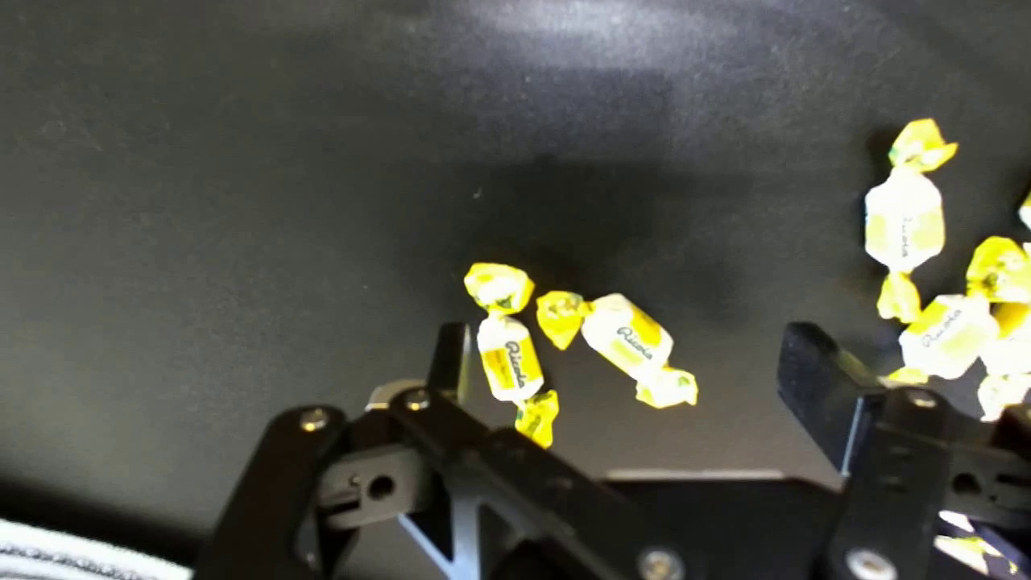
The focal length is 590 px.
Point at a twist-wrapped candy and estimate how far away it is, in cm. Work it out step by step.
Location: (904, 200)
Edges: (891, 318), (918, 120)
Apparent size = √((918 - 891)² + (318 - 120)²) = 200 px
Actual size ≈ 5.5 cm
Distance = focal length · actual size / apparent size = 590 · 5.5 / 200 = 16.2 cm
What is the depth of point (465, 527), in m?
0.098
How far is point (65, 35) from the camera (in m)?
0.146
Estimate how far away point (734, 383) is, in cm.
18.9
